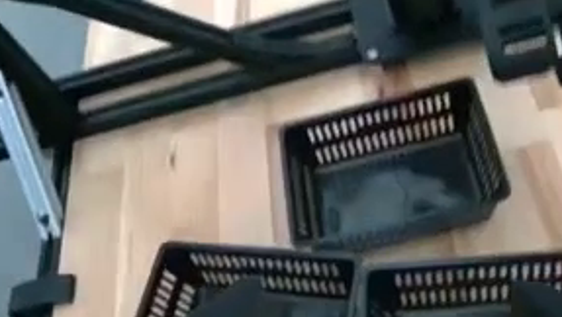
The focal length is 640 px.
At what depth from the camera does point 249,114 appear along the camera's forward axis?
608 mm

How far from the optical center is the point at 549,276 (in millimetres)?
400

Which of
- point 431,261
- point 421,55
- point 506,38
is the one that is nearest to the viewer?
point 506,38

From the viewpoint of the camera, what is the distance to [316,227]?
0.495 metres

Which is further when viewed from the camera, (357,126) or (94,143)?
(94,143)

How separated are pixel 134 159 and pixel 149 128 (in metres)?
0.037

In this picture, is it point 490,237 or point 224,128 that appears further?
point 224,128

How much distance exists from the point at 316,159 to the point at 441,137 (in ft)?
0.345

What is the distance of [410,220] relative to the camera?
45.3 cm

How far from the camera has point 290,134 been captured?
51.3cm

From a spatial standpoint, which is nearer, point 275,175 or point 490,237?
point 490,237

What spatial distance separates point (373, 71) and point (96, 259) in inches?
11.78

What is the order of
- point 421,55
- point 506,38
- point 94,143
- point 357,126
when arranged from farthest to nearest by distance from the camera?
point 94,143 > point 421,55 > point 357,126 > point 506,38

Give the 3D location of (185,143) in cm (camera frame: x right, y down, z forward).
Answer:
(-8.9, -1.3, 61.1)

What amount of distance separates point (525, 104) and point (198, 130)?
0.299 metres

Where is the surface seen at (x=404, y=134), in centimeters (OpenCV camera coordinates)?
(10.2, -2.0, 51.7)

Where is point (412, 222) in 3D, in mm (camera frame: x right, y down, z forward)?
(96, 46, 453)

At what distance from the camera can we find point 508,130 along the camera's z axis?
511mm

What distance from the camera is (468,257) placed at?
0.404 meters

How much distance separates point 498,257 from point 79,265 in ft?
1.176

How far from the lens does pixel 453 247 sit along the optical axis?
0.467 meters

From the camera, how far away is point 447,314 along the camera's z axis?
43.8cm

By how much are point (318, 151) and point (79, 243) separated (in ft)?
0.758
